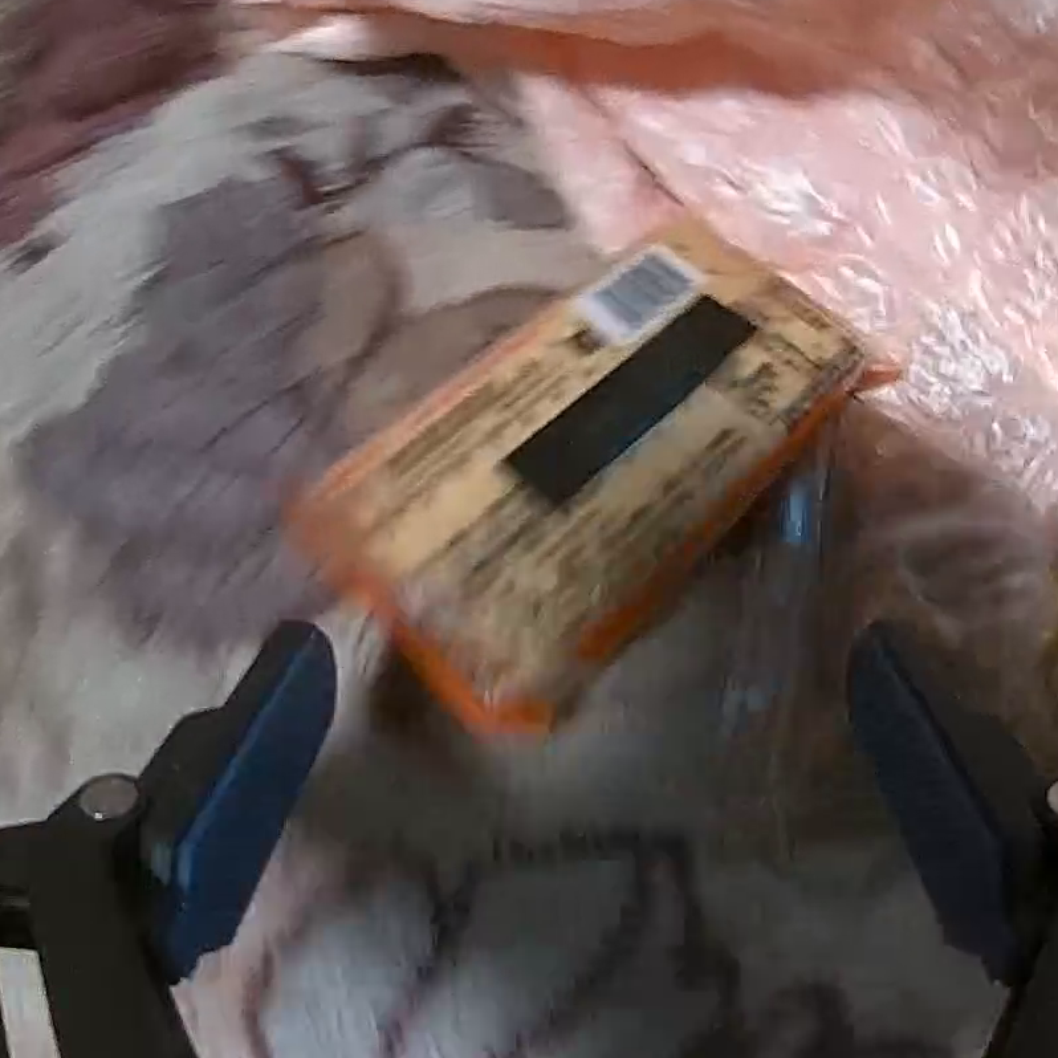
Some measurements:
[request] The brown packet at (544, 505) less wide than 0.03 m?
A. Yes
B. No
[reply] B.
